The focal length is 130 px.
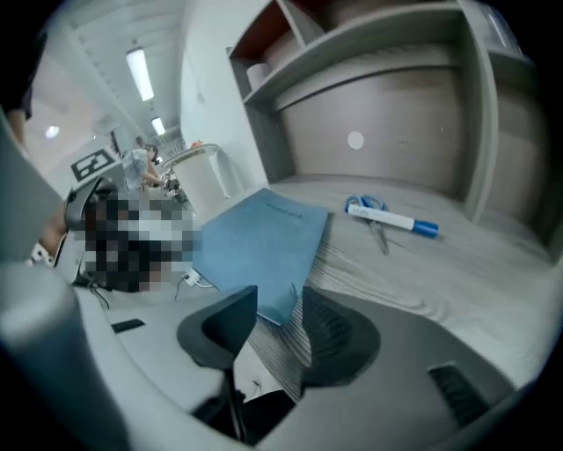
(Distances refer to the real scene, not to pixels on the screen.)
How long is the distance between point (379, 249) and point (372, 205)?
0.11 m

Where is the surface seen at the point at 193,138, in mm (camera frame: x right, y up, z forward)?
(-1659, 1594, 2020)

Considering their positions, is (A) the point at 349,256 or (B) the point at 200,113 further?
(B) the point at 200,113

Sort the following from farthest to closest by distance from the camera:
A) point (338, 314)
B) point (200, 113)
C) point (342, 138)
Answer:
point (200, 113) > point (342, 138) > point (338, 314)

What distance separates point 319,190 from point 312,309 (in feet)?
1.03

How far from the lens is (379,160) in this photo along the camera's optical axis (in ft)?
0.98

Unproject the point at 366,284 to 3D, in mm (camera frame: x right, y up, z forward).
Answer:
(90, -64, 115)

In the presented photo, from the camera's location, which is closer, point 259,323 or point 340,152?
point 259,323

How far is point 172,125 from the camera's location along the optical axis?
2.83 metres

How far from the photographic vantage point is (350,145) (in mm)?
342

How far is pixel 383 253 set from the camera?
0.14 meters

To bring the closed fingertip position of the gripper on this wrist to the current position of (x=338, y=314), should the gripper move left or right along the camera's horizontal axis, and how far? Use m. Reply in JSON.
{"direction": "right", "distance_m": 0.039}

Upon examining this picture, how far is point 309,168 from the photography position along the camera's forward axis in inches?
20.18

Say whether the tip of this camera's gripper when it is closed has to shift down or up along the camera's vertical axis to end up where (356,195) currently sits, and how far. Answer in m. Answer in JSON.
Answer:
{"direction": "up", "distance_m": 0.112}

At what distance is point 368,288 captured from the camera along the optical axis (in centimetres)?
11.1

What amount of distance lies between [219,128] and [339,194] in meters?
1.23

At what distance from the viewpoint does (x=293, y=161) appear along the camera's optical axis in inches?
21.79

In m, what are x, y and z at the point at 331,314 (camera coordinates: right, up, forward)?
(0.031, -0.056, 0.067)

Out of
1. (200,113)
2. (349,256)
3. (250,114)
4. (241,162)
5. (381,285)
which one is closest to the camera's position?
(381,285)

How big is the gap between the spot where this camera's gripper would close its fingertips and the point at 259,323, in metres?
0.06

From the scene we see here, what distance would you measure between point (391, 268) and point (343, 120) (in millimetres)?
404

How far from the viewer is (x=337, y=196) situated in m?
0.29

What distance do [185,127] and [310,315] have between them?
3790 millimetres

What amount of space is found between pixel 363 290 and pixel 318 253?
72 mm

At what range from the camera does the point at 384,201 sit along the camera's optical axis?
22.6 cm

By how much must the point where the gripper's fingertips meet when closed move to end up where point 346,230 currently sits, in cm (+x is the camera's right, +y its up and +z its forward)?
(11.0, 4.0, 8.6)

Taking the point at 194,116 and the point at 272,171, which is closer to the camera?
the point at 272,171
